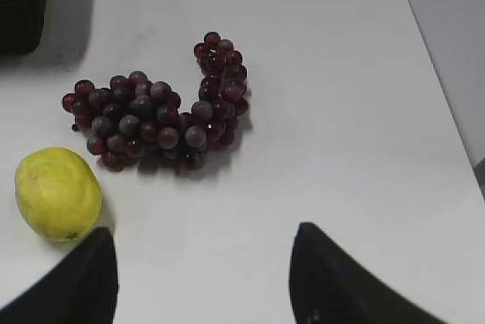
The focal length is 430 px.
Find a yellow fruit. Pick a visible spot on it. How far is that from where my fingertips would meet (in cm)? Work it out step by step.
Where the fingertips would meet: at (206, 261), depth ≈ 12.1 cm
Yellow fruit: at (57, 193), depth ≈ 31.7 cm
Ahead = object depth − fingertip depth = 31.7 − 12.1 = 19.6 cm
Right of the fingertips ≈ -11.1 cm
Down from the fingertips ≈ -0.9 cm
Straight-line distance = √(ahead² + right² + down²) = √(19.6² + (-11.1)² + (-0.9)²) = 22.5 cm
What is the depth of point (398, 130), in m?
0.428
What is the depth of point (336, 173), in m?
0.397
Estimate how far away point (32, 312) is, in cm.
7.8
